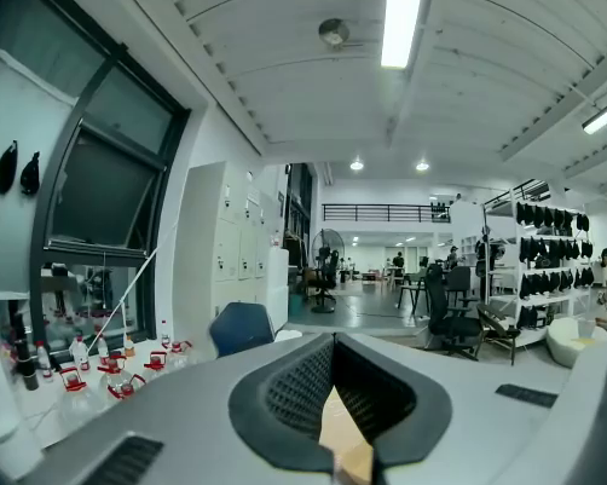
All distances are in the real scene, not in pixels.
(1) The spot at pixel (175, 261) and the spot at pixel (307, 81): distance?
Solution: approx. 245 centimeters
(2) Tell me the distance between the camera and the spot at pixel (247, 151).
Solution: approx. 274 centimeters
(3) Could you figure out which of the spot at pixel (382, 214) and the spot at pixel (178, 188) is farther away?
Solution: the spot at pixel (382, 214)
